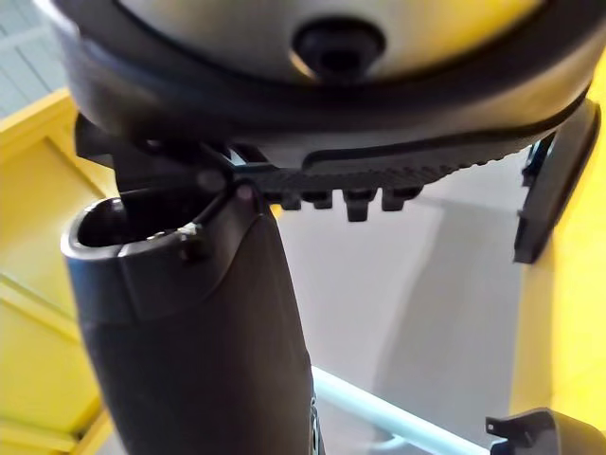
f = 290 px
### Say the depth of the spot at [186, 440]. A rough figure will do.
6 cm.

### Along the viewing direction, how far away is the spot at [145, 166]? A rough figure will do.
6 cm.

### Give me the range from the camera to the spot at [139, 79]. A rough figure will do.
5 cm.

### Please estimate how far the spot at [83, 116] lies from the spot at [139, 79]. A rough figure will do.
2 cm.

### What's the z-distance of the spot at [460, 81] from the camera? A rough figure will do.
5 cm.

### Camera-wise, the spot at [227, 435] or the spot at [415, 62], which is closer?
The spot at [415, 62].

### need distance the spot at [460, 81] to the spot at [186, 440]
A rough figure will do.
9 cm.

